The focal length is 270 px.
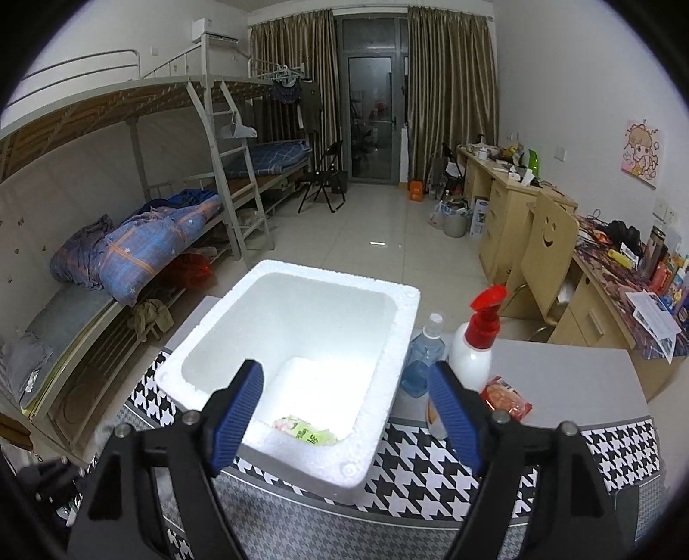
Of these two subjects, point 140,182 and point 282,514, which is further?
point 140,182

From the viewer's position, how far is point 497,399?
0.278 m

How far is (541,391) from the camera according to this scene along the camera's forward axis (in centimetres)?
29.5

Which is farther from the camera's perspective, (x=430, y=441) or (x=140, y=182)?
(x=140, y=182)

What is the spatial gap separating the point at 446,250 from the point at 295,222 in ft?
4.891

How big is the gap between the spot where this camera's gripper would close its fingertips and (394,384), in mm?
50

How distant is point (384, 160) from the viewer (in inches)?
133.24

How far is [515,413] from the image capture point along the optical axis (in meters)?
0.253

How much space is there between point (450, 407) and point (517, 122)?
3.145 metres

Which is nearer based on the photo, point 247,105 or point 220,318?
point 220,318

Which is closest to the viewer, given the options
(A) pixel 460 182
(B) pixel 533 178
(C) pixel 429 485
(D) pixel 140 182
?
(C) pixel 429 485

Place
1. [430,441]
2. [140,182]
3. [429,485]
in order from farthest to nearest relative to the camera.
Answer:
[140,182] → [430,441] → [429,485]

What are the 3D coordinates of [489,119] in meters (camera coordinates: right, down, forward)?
(1.831, -2.200, 2.438)

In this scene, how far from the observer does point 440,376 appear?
0.321 ft

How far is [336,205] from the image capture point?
293.1cm

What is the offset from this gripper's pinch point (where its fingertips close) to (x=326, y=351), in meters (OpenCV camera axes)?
(-0.023, 0.033, 0.184)

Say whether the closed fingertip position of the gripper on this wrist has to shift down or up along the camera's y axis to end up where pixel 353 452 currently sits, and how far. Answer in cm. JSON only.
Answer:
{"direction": "down", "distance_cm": 5.1}

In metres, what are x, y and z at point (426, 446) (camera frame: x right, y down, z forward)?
(0.096, 0.180, 0.265)

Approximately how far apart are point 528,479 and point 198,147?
338.1 cm

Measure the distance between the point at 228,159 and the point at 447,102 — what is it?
288.4 cm

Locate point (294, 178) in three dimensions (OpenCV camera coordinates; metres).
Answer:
(-0.635, -1.443, 3.059)

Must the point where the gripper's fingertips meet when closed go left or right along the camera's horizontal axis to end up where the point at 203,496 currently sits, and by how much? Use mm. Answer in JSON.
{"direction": "left", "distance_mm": 35}

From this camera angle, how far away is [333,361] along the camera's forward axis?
0.321m

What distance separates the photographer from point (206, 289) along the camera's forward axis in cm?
176.0

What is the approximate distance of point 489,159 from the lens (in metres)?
2.038

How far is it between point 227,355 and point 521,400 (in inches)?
13.77

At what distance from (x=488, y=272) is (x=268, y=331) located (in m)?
1.837
